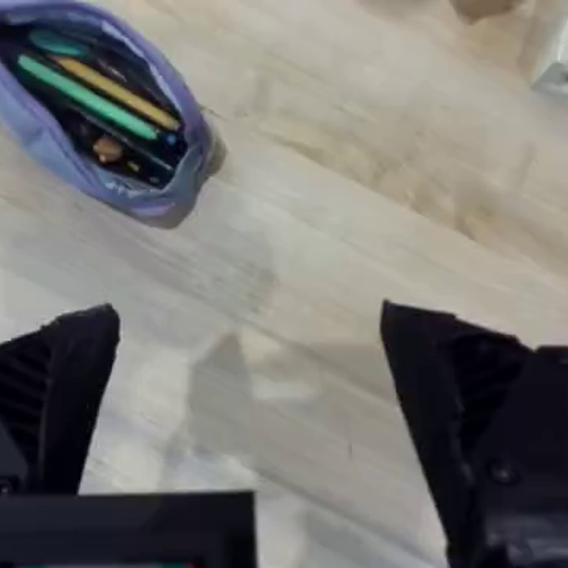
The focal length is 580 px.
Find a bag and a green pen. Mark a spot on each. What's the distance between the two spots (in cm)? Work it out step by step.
Bag: at (152, 196), depth ≈ 38.5 cm
Green pen: at (43, 73), depth ≈ 41.3 cm
Offset in the image plane ≈ 12.4 cm
Depth offset = 41.3 − 38.5 = 2.8 cm
Straight-line distance = √(offset in the image plane² + depth offset²) = √(12.4² + 2.8²) = 12.7 cm
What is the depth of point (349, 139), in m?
0.447
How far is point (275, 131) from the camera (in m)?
0.449
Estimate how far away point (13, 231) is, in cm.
44.5
